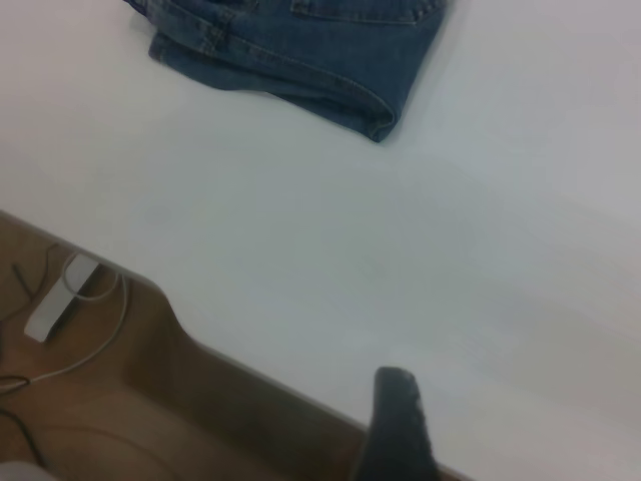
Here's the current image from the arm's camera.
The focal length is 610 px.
Next: the white power strip at (55, 306) or the spot at pixel (558, 322), which is closer to the camera? Return JSON.

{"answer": "spot at pixel (558, 322)"}

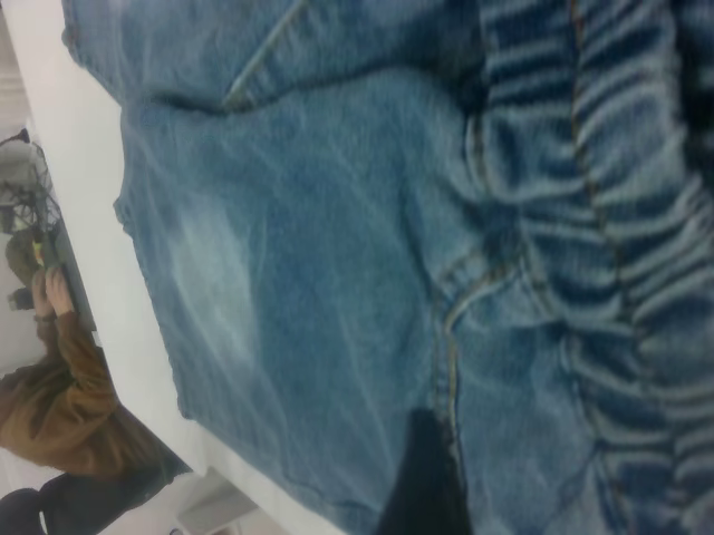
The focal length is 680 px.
Next: the spot at pixel (27, 67) or the spot at pixel (450, 479), which is closer to the camera? Return JSON.

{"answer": "spot at pixel (450, 479)"}

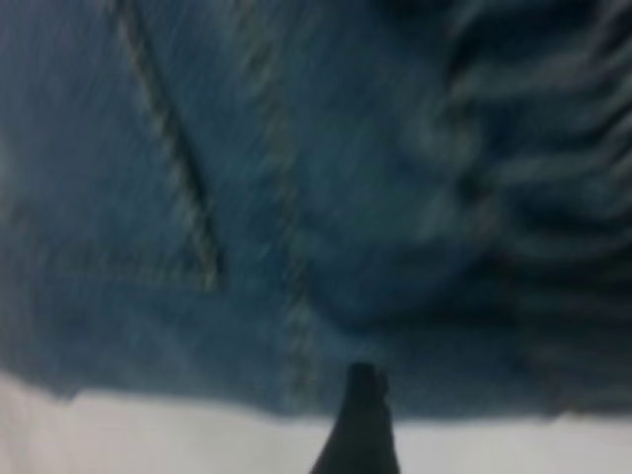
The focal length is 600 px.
Next: the spot at pixel (387, 454) or the spot at pixel (51, 436), which is closer to the camera? Return JSON.

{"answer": "spot at pixel (387, 454)"}

